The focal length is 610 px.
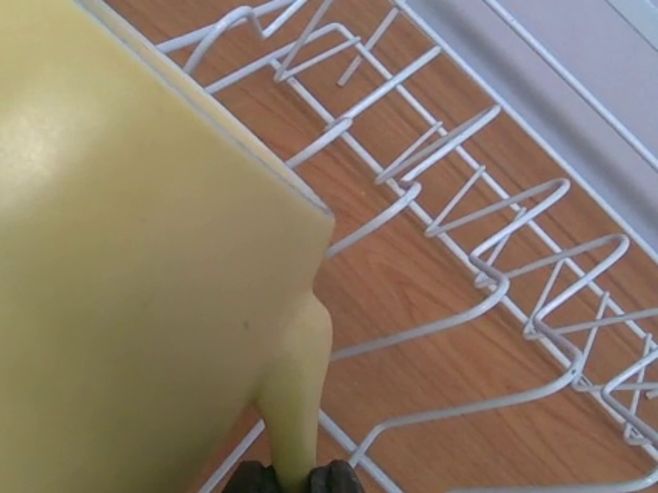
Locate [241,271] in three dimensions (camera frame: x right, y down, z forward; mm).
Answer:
(-11, 3, 77)

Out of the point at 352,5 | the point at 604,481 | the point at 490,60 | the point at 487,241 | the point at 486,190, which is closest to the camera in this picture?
the point at 604,481

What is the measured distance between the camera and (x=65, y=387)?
0.065 metres

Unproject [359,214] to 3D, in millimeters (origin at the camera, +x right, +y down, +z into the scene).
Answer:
(14, -14, 278)

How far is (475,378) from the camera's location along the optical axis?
262mm

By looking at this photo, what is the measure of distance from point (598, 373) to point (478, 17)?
238 millimetres

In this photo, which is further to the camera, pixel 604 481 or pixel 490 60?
pixel 490 60

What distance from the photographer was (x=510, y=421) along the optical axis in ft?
0.849

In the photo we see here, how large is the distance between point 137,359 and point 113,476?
0.60 inches

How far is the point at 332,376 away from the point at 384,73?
0.196 metres

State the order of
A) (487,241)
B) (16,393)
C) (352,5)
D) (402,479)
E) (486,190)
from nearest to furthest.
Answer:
(16,393), (402,479), (487,241), (486,190), (352,5)

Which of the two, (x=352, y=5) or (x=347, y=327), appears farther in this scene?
(x=352, y=5)

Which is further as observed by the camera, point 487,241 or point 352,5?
point 352,5

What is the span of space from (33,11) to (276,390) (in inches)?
2.26

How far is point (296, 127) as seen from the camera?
288 mm

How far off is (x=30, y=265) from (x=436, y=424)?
0.201 meters

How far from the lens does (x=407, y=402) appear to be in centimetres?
23.4

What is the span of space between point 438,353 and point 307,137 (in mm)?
116

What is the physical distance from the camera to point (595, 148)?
40.9cm

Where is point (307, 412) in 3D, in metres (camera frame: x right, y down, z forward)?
(-0.003, 0.024, 0.087)

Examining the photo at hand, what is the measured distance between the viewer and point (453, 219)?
1.032ft

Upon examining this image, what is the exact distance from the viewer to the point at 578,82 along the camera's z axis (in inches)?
15.51

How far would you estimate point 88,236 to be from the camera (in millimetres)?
65
